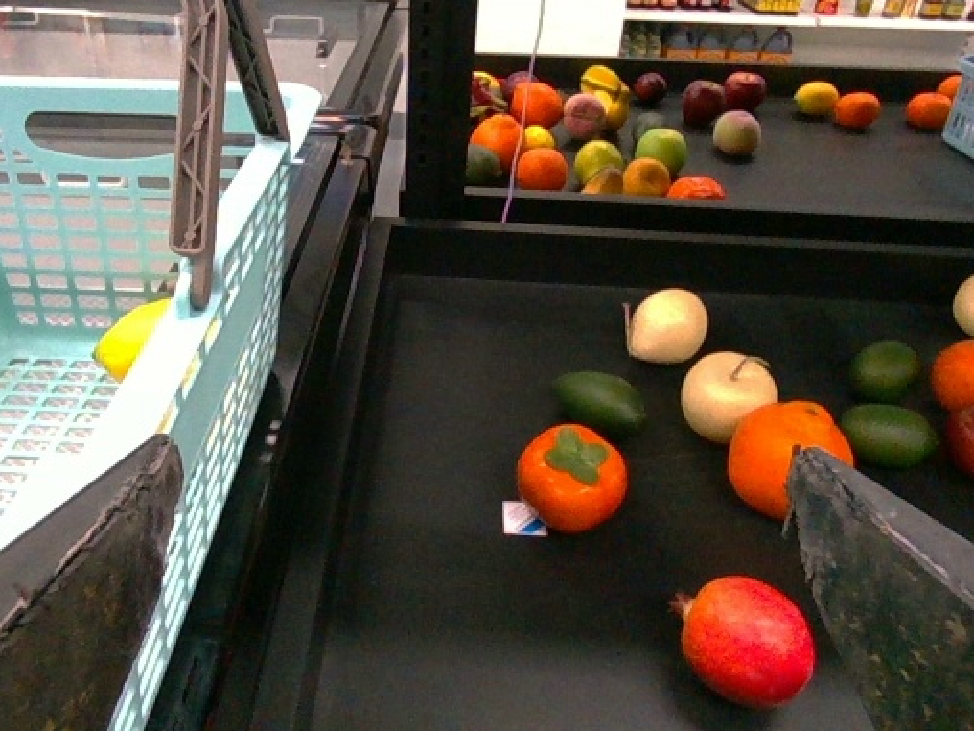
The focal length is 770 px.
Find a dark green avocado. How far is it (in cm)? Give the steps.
Pixel: (599, 398)
Edges: (555, 380), (645, 421)
Apparent size = sqrt((645 - 555)**2 + (421 - 380)**2) = 99 px
Physical size ~ 9.1 cm
Distance = focal length * physical size / apparent size = 770 * 9.1 / 99 = 70.8 cm
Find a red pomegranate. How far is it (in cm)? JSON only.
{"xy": [746, 639], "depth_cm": 46.7}
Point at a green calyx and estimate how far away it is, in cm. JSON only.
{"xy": [574, 455], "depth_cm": 60.2}
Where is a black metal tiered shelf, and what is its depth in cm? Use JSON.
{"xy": [436, 607], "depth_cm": 55.0}
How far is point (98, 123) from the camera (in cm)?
48.2
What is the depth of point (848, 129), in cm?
148.7
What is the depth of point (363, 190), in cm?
83.8
